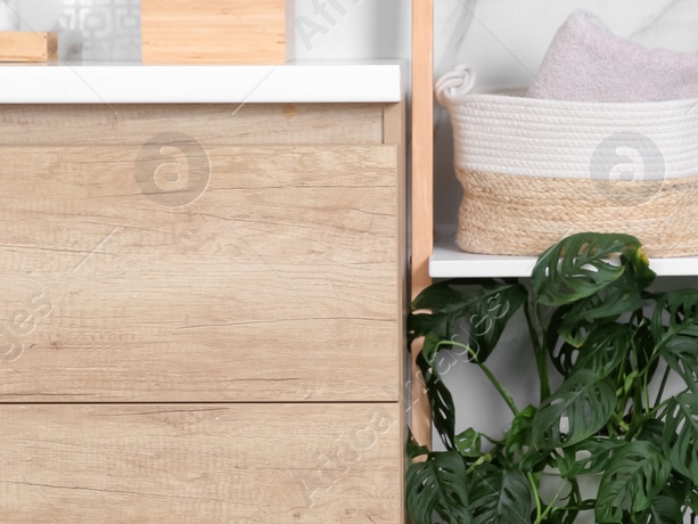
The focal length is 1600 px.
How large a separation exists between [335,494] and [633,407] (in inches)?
17.8

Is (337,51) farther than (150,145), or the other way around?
(337,51)

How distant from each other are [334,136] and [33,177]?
32 centimetres

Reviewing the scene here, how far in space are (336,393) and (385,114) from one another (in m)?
0.30

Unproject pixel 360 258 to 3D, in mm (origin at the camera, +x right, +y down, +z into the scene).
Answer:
(12, -4, 1694)

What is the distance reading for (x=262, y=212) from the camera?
1692 millimetres

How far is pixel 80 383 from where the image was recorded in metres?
1.71

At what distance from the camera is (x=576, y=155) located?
1.87 metres

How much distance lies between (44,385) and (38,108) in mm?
293

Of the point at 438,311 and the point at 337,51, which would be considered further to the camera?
the point at 337,51

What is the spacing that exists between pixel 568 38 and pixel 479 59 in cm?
34

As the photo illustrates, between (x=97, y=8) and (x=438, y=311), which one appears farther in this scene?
(x=97, y=8)

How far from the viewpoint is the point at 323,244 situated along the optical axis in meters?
1.69

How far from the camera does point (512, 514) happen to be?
6.11 feet

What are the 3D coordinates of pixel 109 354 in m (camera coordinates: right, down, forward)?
(-0.25, 0.10, 1.71)

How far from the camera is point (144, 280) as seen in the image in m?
1.70

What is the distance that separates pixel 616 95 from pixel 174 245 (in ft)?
1.89

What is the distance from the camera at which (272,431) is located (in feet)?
5.59

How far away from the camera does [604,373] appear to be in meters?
1.89

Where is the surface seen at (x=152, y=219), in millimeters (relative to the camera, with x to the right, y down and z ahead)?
(-207, -44, 1695)

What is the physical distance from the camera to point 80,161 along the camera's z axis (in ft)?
5.57
